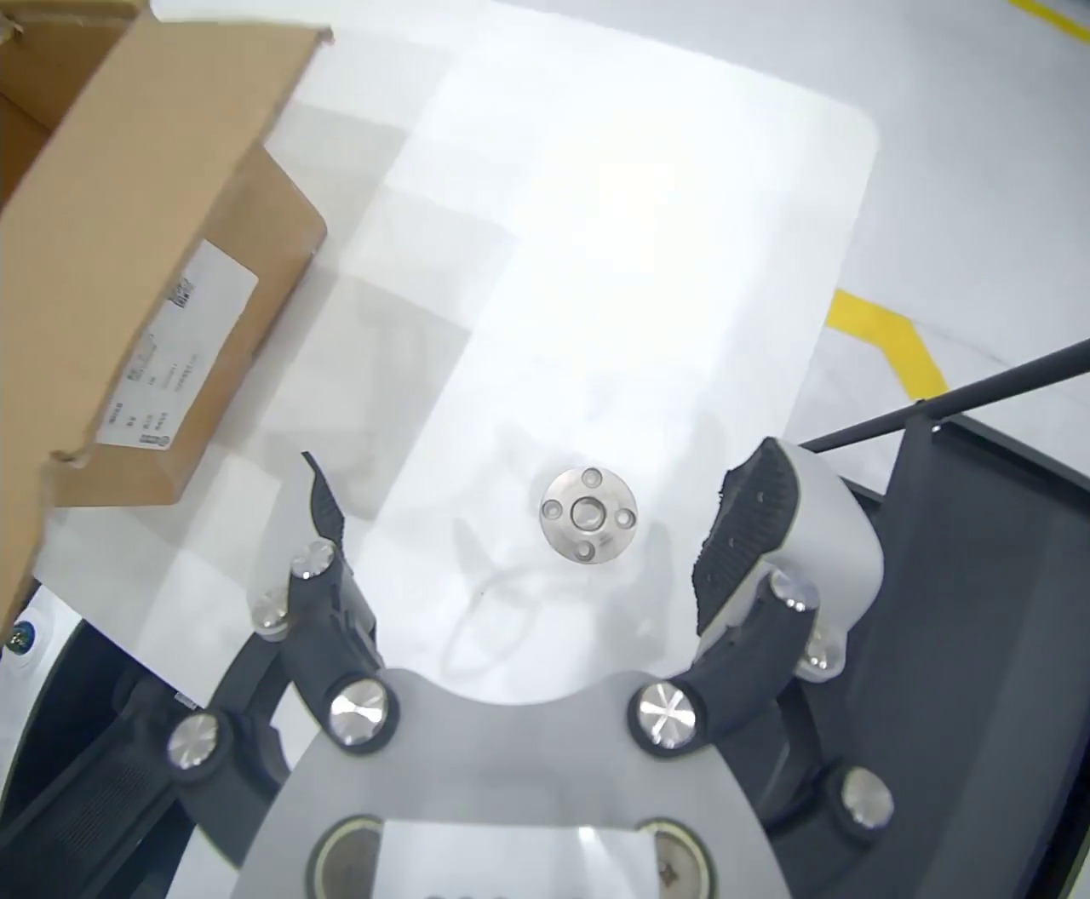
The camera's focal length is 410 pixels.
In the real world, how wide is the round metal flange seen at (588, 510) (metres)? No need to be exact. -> 0.06 m
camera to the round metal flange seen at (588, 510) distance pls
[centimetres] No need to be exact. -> It's 24 cm away.
